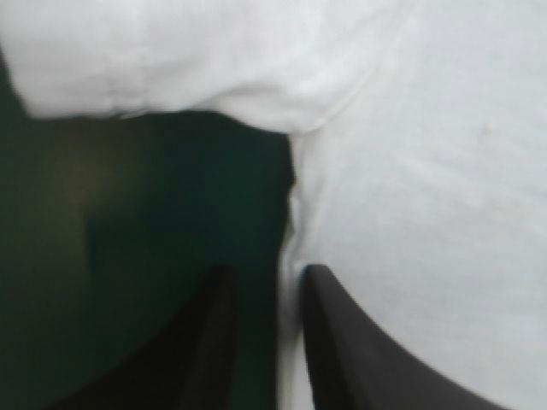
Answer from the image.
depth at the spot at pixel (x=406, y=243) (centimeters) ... 12.0
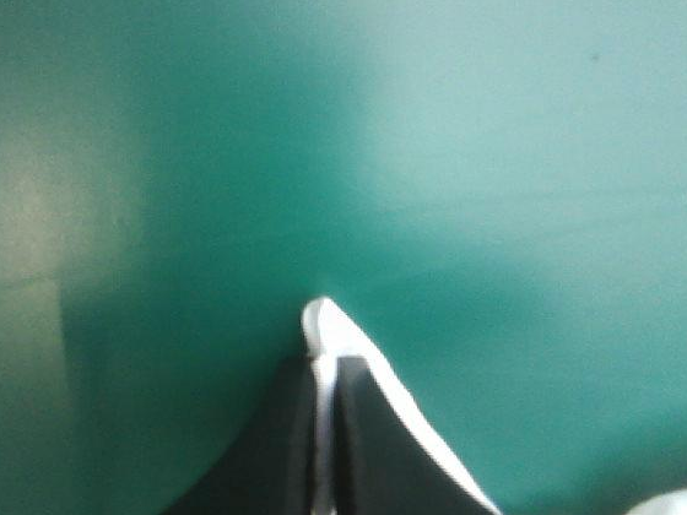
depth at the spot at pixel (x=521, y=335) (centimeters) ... 12.5
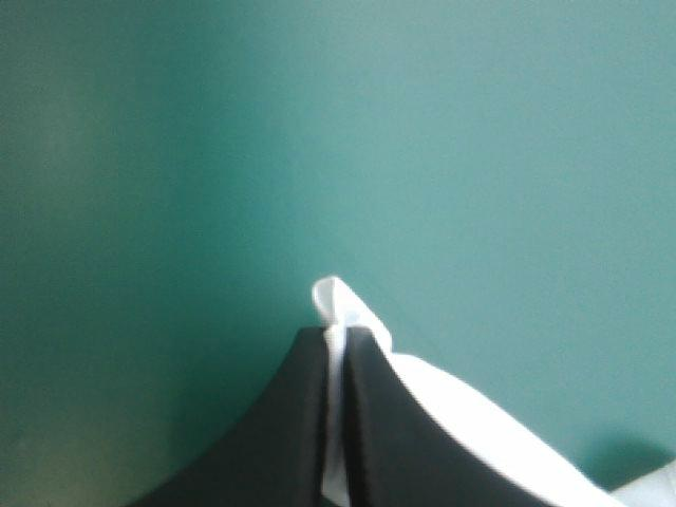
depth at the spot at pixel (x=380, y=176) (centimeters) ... 16.8
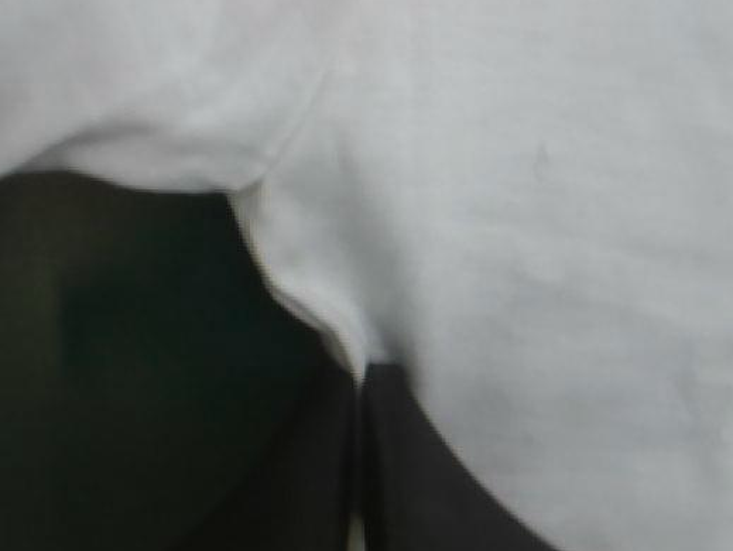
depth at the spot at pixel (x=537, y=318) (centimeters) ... 12.1
